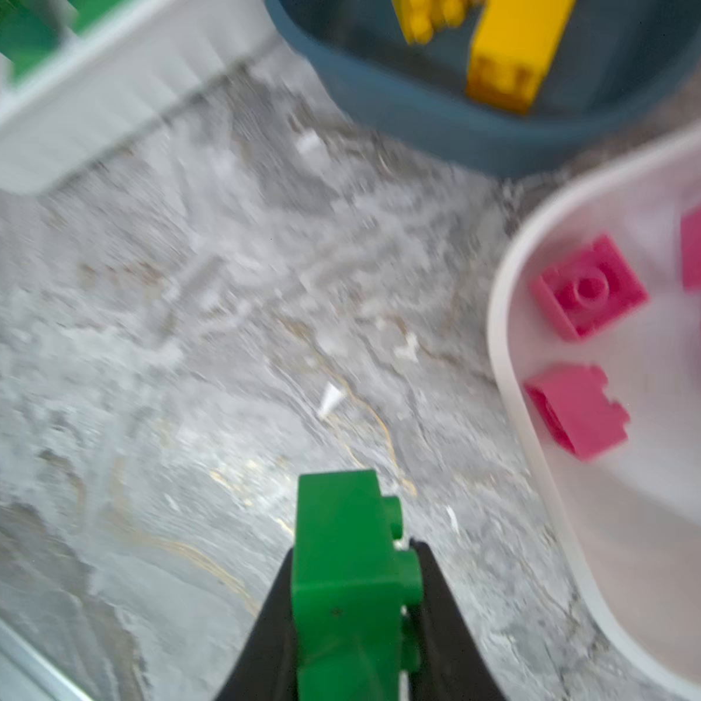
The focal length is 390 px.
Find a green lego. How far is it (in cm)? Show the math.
Position in the image: (354, 585)
Edges: (291, 585), (422, 585)
Span in the image = 422 - 291 = 131 px
Actual span ~ 2.3 cm
Distance = focal length * actual span / span in the image = 390 * 2.3 / 131 = 6.8 cm
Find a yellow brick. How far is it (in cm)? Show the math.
Position in the image: (521, 27)
Edges: (475, 31), (553, 60)
Span in the image = sqrt((553 - 475)**2 + (60 - 31)**2) = 83 px
Actual span ~ 3.3 cm
Distance = focal length * actual span / span in the image = 390 * 3.3 / 83 = 15.5 cm
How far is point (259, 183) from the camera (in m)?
0.22
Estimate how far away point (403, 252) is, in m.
0.20
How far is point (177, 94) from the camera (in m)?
0.21
